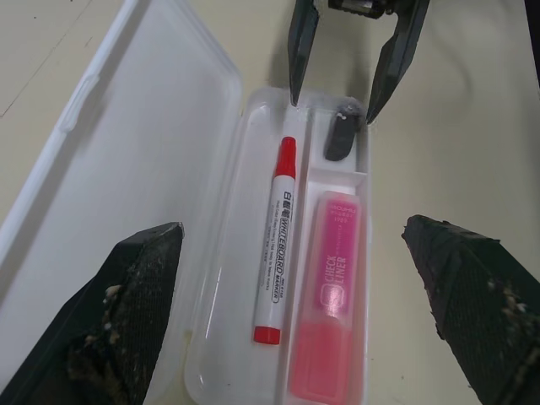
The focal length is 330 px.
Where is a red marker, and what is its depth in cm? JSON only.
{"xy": [276, 239], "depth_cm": 18.6}
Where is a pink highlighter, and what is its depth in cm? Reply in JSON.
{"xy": [330, 325], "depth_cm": 16.7}
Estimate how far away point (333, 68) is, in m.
0.257
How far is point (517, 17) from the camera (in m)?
0.292
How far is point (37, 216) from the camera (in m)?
0.112
